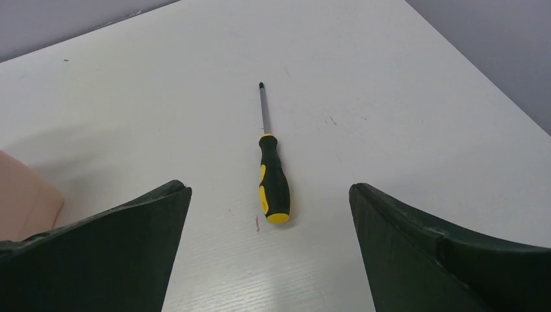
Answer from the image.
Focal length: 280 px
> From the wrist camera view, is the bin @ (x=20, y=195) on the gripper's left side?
Yes
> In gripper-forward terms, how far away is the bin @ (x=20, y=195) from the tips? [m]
Approximately 0.067 m
